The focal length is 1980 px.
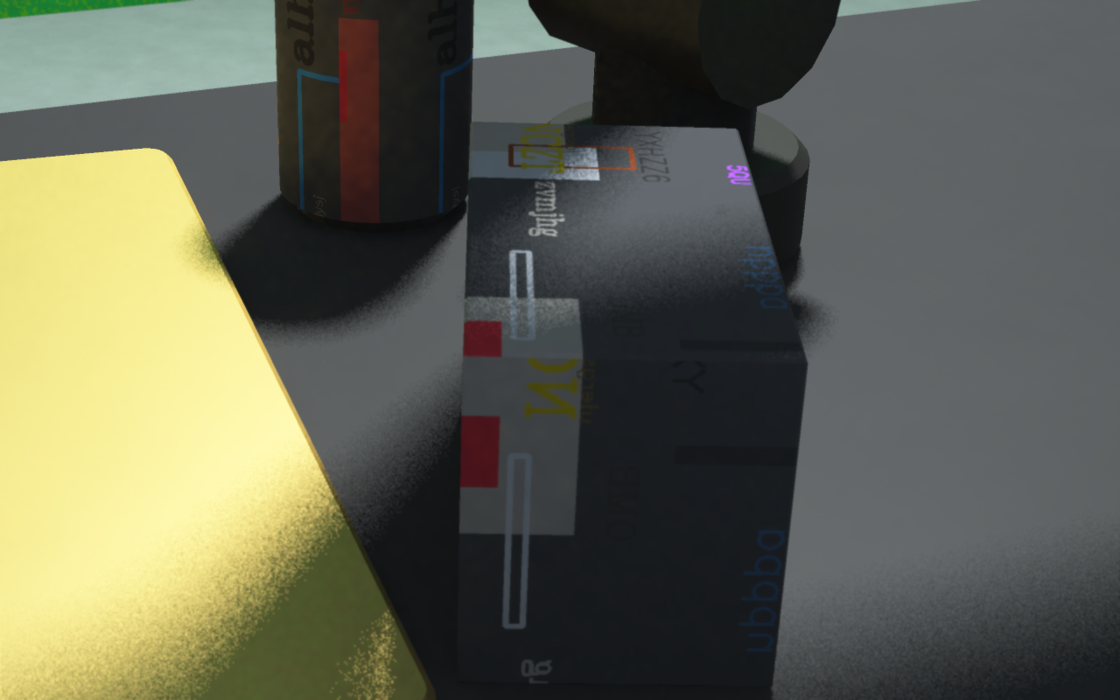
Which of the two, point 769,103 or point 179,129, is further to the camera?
point 769,103

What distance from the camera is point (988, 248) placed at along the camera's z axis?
659mm

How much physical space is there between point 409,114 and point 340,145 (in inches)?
0.96

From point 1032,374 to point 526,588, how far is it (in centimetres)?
21.7

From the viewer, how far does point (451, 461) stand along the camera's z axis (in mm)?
522

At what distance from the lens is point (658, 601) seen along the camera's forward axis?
428mm

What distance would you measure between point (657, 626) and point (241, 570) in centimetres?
9.7

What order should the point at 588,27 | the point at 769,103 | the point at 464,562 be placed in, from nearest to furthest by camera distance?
the point at 464,562 < the point at 588,27 < the point at 769,103

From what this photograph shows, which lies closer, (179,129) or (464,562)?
(464,562)

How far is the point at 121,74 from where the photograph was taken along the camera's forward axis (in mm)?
3366

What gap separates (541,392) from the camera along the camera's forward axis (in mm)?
403

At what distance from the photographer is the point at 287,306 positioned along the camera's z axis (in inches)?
23.61

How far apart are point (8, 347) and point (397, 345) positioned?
0.110 meters

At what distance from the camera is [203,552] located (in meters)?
0.458

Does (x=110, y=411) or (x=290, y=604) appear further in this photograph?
(x=110, y=411)

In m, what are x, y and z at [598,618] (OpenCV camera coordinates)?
(0.008, 0.058, 0.429)

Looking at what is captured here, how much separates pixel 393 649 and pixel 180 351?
0.151 meters

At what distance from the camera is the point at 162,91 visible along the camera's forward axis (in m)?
3.302

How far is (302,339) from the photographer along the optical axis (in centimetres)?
58.1

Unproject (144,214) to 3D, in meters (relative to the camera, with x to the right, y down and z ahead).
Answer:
(-0.132, -0.043, 0.627)

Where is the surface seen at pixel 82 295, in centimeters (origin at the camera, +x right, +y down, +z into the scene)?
(-13.9, -1.6, 57.4)

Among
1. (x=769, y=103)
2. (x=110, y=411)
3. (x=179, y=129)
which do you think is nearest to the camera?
(x=110, y=411)

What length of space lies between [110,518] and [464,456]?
10.7 centimetres
